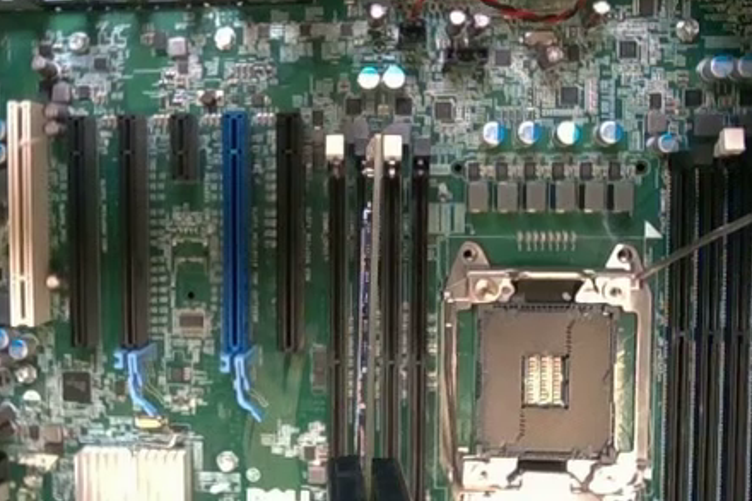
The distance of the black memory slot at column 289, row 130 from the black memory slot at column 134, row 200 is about 7 cm.
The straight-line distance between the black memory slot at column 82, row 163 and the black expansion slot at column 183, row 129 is 4 cm.
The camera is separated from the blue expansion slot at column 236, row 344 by 25 cm.
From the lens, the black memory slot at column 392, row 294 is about 26 cm away.
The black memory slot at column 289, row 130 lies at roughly 25 cm from the camera.
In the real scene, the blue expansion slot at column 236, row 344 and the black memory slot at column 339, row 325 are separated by 4 cm, point to point.
